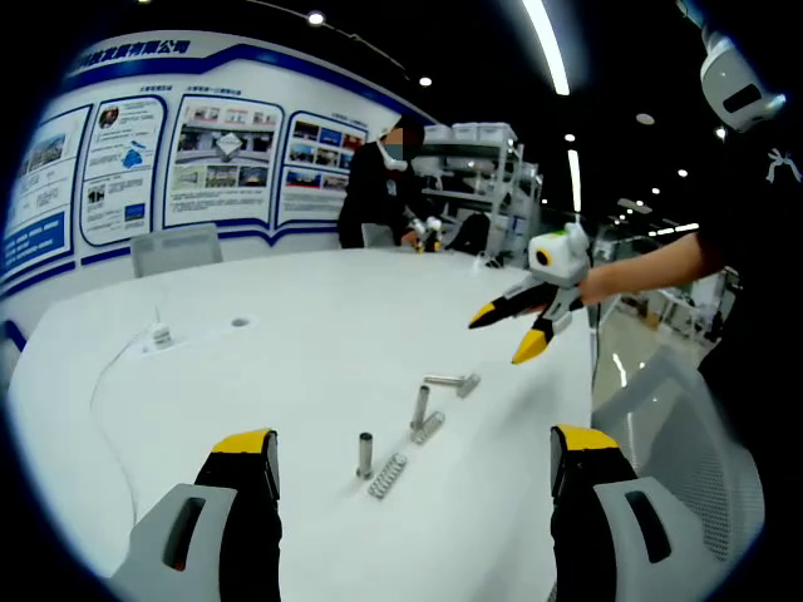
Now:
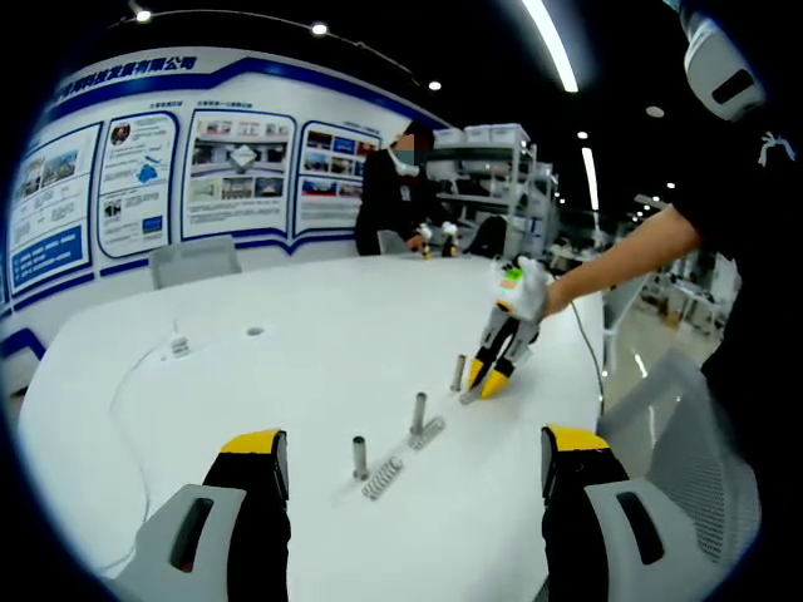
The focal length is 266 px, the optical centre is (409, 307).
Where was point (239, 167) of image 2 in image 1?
[224, 155]
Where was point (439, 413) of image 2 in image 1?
[439, 407]
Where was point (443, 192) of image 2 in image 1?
[427, 188]
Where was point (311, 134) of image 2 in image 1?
[298, 125]
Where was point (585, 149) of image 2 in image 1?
[571, 152]
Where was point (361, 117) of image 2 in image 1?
[350, 109]
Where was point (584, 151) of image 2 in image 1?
[570, 153]
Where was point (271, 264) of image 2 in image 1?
[252, 254]
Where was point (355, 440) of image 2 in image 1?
[361, 437]
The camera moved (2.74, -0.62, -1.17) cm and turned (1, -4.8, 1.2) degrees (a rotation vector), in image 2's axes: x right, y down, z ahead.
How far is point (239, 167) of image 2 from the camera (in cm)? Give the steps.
Same point in image 1: (224, 155)
Lens distortion: too large to triangulate
Estimated depth ≈ 156.1 cm
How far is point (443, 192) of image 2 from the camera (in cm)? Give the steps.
Same point in image 1: (427, 188)
Lens distortion: too large to triangulate
Estimated depth ≈ 242.7 cm
